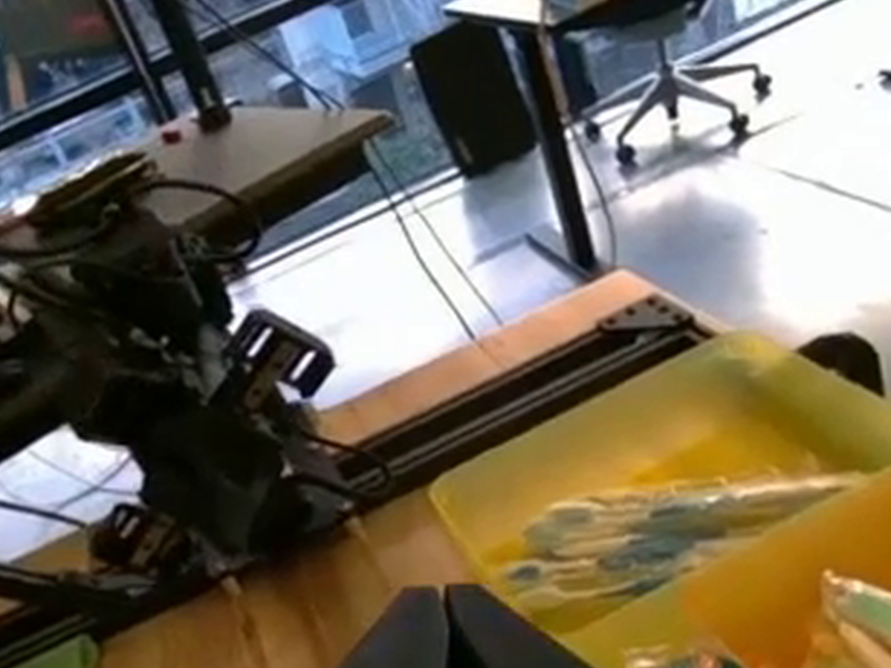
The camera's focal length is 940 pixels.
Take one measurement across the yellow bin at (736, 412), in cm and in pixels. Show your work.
Real size: about 27.1 cm
Edges: (446, 523), (851, 385)
Size in the image = sqrt((851 - 446)^2 + (523 - 385)^2) = 428 px
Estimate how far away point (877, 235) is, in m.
2.467
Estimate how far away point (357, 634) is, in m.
0.640
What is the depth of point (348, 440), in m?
0.842
